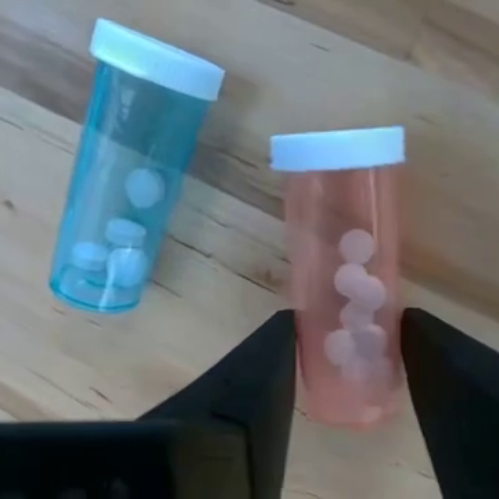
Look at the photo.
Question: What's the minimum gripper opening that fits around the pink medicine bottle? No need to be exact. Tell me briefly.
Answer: Close to 2 cm.

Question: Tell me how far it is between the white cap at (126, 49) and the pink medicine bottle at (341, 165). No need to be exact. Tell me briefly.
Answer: That's roughly 5 cm.

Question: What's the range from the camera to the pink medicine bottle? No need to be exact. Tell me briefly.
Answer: Around 9 cm.

